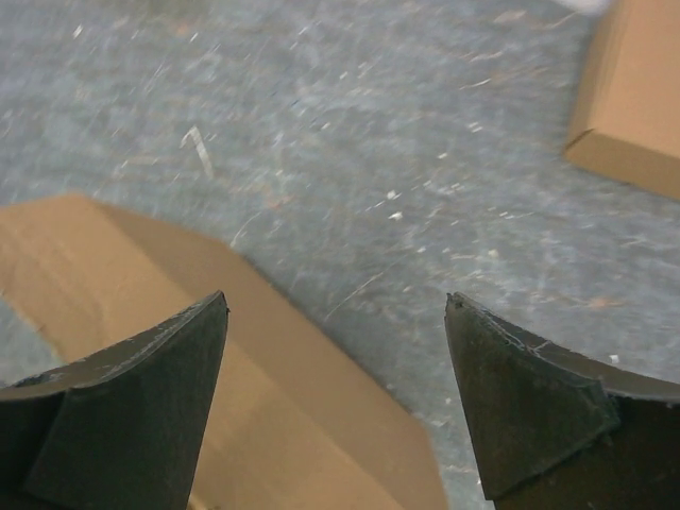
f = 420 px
[request] does the cardboard @ (112, 284) fall within 20 centimeters of gripper tips
Write 1 for yes and 0 for no.
[reply] 1
